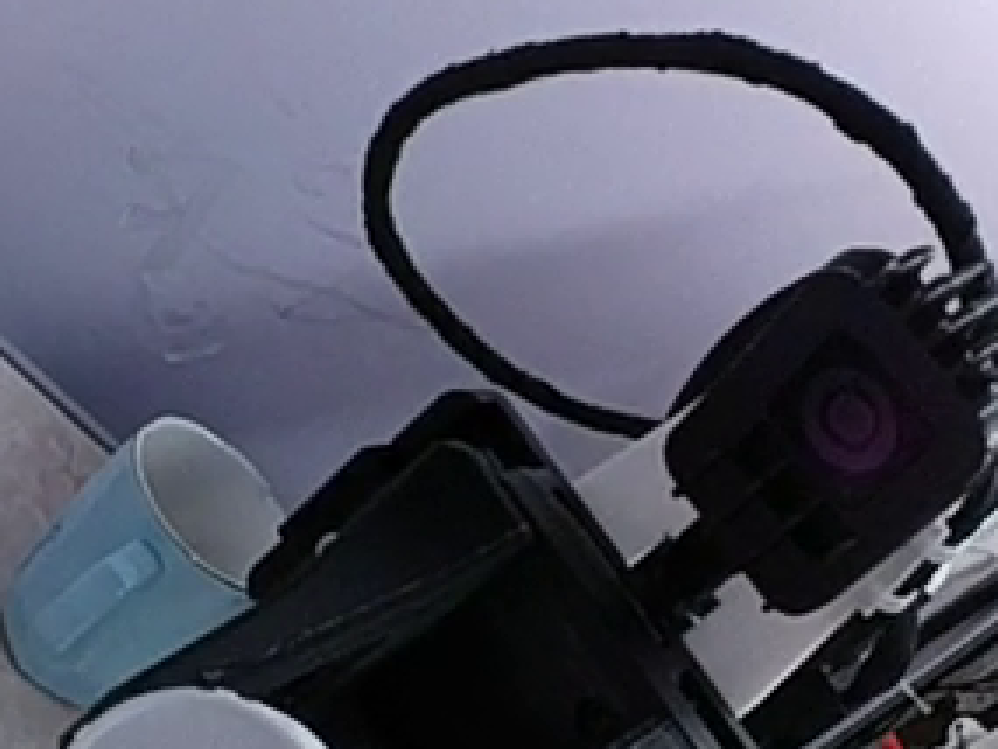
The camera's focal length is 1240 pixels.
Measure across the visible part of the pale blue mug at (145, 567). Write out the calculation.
Actual size ≈ 12.5 cm
Edges: (43, 687), (239, 459)
Apparent size = sqrt((239 - 43)^2 + (687 - 459)^2) = 301 px
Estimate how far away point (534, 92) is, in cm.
64.1
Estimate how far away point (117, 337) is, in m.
0.714
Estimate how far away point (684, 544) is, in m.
0.202
